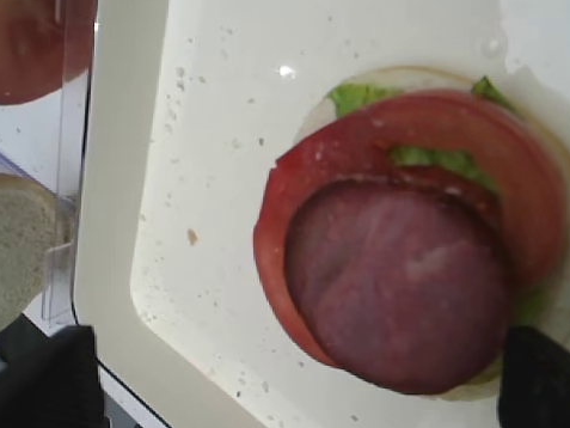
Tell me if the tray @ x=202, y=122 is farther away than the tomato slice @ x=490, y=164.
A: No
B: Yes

B

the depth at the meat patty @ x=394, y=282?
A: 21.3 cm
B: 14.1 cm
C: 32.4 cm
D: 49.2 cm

B

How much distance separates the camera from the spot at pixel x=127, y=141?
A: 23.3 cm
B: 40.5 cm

A

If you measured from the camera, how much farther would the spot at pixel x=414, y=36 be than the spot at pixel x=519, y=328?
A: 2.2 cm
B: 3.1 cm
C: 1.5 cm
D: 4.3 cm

D

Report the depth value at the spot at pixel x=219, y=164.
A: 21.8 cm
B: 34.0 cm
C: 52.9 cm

A

